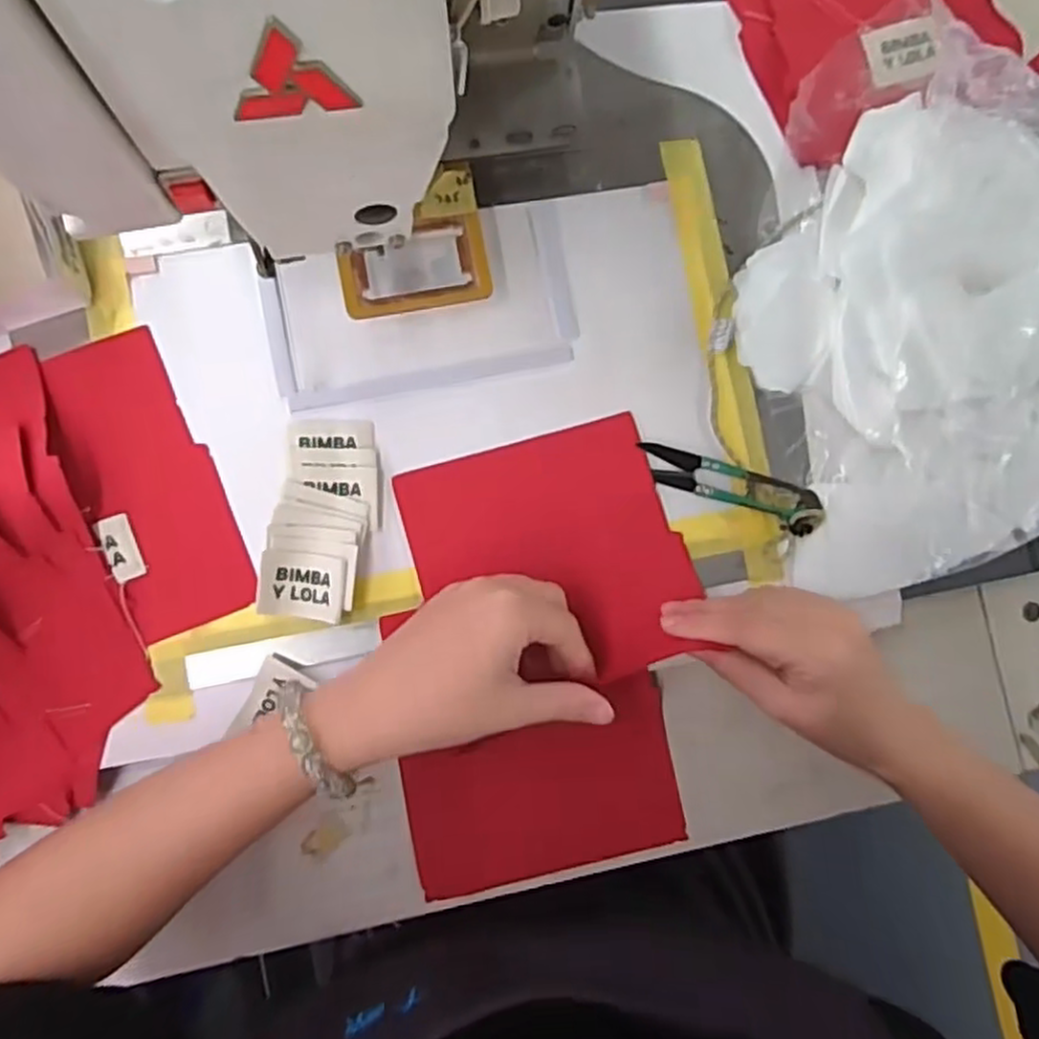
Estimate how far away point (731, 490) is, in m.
0.408
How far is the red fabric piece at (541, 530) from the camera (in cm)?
41.3
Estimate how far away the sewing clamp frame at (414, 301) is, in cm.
40.7
